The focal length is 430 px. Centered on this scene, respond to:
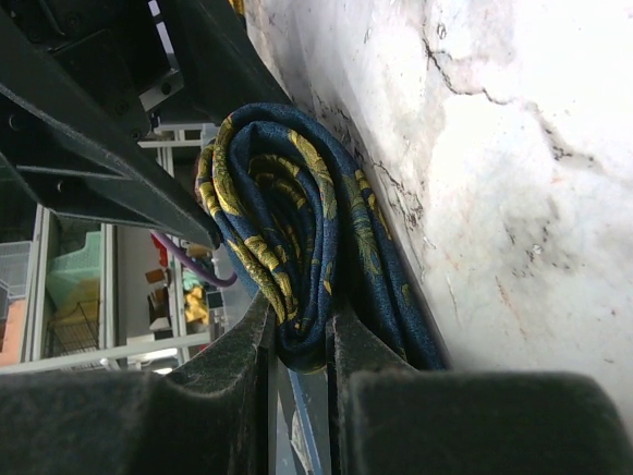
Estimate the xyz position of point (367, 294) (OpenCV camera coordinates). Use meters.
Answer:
(0.014, 0.016, 0.117)

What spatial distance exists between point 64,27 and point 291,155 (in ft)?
0.34

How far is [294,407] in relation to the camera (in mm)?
270

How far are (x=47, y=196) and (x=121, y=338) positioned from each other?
8.055 feet

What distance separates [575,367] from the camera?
68 mm

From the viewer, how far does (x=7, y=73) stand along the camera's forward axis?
125 mm

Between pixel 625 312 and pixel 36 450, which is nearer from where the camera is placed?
pixel 36 450

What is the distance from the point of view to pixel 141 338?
235.8 centimetres

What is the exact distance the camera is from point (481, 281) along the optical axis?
8.9 centimetres

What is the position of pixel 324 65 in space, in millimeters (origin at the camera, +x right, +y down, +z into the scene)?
(3, -66, 164)

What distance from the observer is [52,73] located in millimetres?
132

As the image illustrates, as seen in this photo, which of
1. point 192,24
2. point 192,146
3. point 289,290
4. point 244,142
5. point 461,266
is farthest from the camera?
point 192,146

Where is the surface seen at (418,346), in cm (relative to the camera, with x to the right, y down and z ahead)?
(2.6, 2.7, 10.6)

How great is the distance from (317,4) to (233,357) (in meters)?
0.14

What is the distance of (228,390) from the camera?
0.06m

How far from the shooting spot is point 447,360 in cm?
10.5

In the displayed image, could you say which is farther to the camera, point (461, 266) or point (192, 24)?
point (192, 24)

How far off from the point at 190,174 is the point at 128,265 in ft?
2.26

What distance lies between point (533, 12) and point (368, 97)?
0.07 meters

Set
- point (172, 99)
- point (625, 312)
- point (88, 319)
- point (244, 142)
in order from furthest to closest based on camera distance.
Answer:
point (88, 319), point (172, 99), point (244, 142), point (625, 312)

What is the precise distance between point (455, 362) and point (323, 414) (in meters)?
0.15

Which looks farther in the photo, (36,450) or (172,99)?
(172,99)

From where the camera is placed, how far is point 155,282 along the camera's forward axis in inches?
95.37
